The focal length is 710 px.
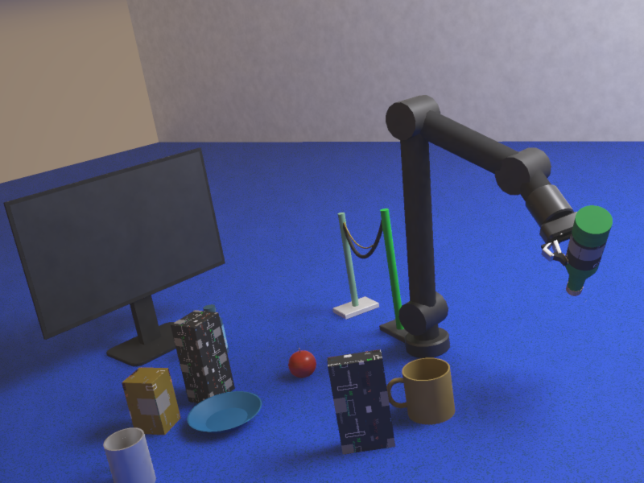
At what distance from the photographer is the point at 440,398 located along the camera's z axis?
132.8cm

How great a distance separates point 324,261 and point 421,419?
1086mm

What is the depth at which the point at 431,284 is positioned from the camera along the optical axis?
5.140ft

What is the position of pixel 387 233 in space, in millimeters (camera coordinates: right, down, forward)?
(154, -18, 1660)

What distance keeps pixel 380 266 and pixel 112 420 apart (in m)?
0.989

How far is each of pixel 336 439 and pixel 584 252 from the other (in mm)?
568

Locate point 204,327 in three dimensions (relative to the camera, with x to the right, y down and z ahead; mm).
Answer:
(-252, 183, 1514)

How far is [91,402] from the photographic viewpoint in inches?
65.09

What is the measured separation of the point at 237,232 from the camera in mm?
2924

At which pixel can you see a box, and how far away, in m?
(202, 355), 1.512 m

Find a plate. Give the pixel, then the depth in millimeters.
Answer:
(224,412), 1501 millimeters

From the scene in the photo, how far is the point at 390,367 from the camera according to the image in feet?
5.198

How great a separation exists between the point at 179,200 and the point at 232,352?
1.469 feet

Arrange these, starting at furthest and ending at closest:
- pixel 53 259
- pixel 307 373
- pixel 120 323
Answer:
pixel 120 323, pixel 53 259, pixel 307 373

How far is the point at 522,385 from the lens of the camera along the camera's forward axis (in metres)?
1.420

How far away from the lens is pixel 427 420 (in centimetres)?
134.0

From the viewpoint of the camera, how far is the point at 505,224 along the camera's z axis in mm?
2451

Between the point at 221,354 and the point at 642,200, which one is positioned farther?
the point at 642,200

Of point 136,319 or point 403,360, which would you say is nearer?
point 403,360

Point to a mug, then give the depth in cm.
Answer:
[426,394], 132.2 cm
